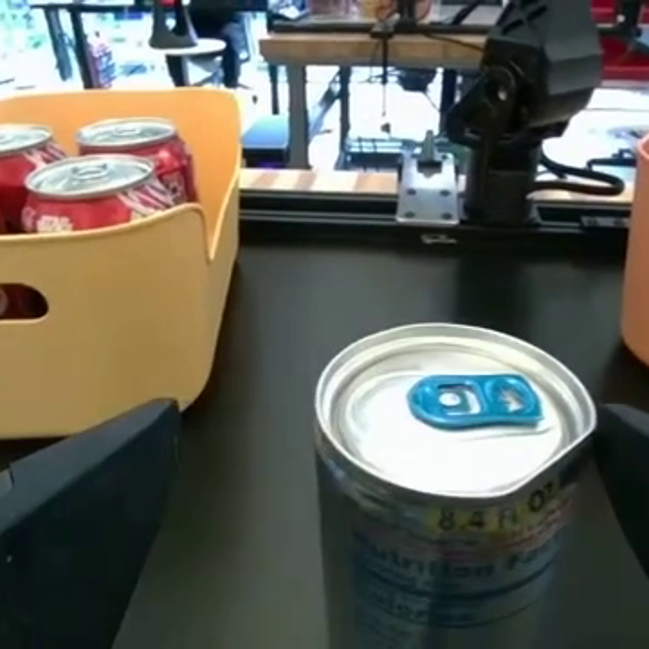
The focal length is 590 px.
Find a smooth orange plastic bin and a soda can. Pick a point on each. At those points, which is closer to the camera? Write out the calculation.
Smooth orange plastic bin: at (4, 379), depth ≈ 26.0 cm
Soda can: at (137, 136), depth ≈ 31.6 cm
Comparison: 26.0 < 31.6
Answer: smooth orange plastic bin
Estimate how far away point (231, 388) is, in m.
0.328
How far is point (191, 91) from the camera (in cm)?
42.3
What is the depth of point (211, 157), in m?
0.432
